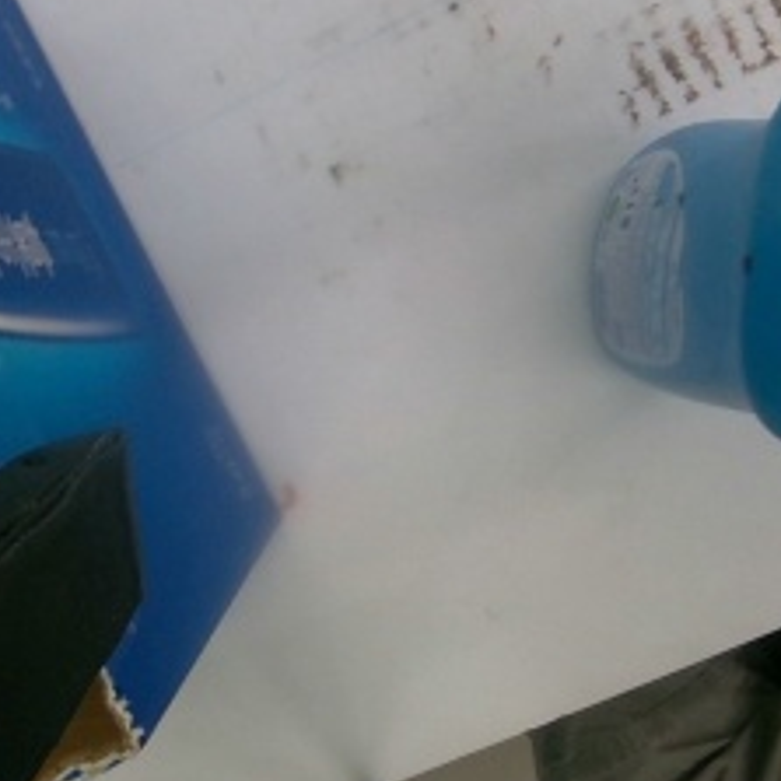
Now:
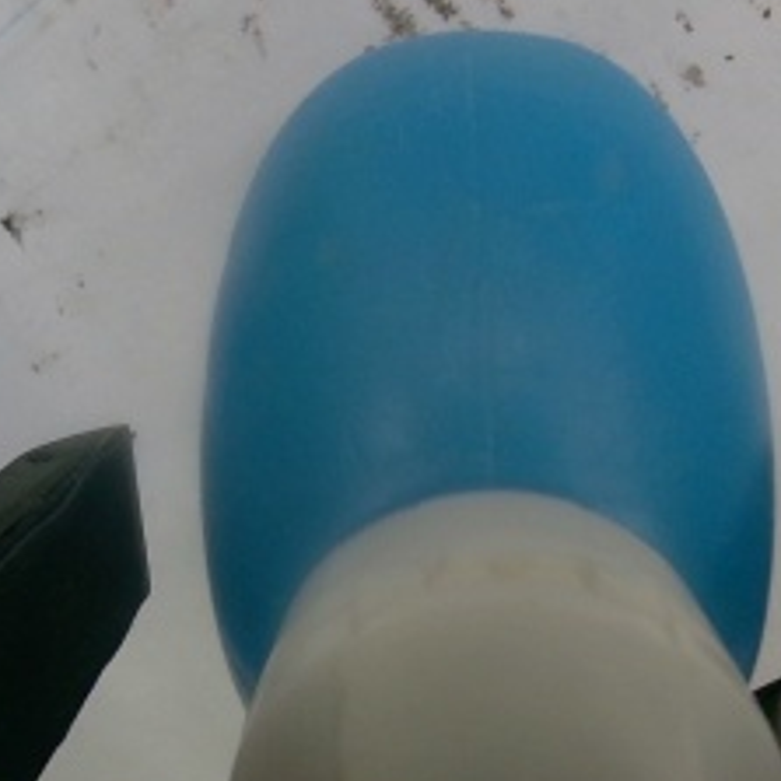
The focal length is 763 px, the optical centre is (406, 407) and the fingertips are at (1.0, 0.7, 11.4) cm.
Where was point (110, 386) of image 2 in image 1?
[379, 305]
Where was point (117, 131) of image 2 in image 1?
[433, 119]
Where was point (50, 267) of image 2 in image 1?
[357, 207]
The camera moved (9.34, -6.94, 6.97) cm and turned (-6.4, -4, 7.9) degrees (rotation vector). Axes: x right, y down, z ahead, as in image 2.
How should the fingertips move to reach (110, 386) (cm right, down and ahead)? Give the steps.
Same point in image 1: (379, 305)
Lens distortion: small
Corrected for the turn = (379, 305) rotated by (6.4, 4, -7.9) degrees = (412, 218)
Disparity in x = 412 - 110 = 302 px
Pixels from centre = 412 - 406 = 6 px
Depth = (focal length × move right - pixels from centre × move ahead) / disparity = (763 × 9.34 - 6 × 6.97) / 302 = (7126.42 - 41.82) / 302 = 7084.6 / 302 = 23.5 cm
Right of the camera = (x - centre x) × depth / focal length = (110 - 406) × 23.5 / 763 = -9.1 cm
Down from the camera = (y - centre y) × depth / focal length = (386 - 407) × 23.5 / 763 = -0.6 cm
Offset = (right, down, depth) - fingertips = (-9.1, -0.6, 23.5) - (1.0, 0.7, 11.4) = (-10.1, -1.3, 12.1) cm
Between the fingers? no
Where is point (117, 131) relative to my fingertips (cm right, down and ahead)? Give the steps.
Same point in image 1: (433, 119)
Lens distortion: small
Corrected for the turn = (433, 119) rotated by (6.4, 4, -7.9) degrees = (441, 11)
Disparity in x = 441 - 117 = 324 px
Pixels from centre = 441 - 406 = 35 px
Depth = (focal length × move right - pixels from centre × move ahead) / disparity = (763 × 9.34 - 35 × 6.97) / 324 = (7126.42 - 243.95) / 324 = 6882.47 / 324 = 21.2 cm
Right of the camera = (x - centre x) × depth / focal length = (117 - 406) × 21.2 / 763 = -8.0 cm
Down from the camera = (y - centre y) × depth / focal length = (131 - 407) × 21.2 / 763 = -7.7 cm
Offset = (right, down, depth) - fingertips = (-8.0, -7.7, 21.2) - (1.0, 0.7, 11.4) = (-9.0, -8.4, 9.8) cm
Between the fingers? no
